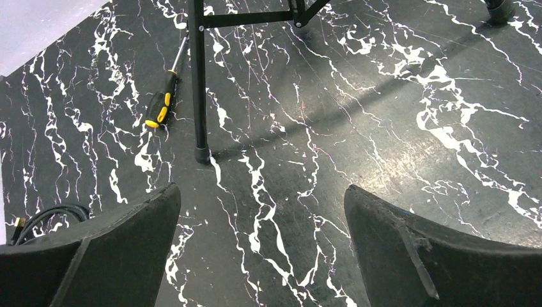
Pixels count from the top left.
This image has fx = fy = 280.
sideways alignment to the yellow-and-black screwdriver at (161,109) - 13.8 cm left
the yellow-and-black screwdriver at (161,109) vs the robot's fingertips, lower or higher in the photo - higher
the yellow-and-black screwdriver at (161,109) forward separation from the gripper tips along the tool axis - 20.2 cm
